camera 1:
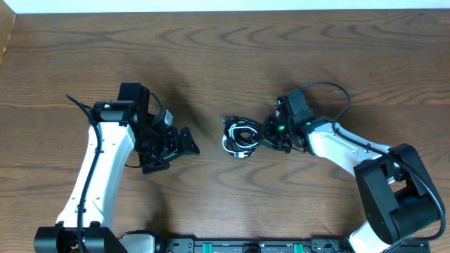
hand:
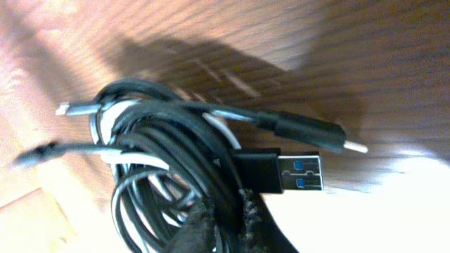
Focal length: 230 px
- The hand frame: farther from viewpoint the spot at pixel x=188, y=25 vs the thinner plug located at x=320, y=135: the spot at pixel x=188, y=25
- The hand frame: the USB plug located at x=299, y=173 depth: 3 in
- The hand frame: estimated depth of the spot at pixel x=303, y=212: 4 in
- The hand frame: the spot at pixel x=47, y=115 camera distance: 13 in
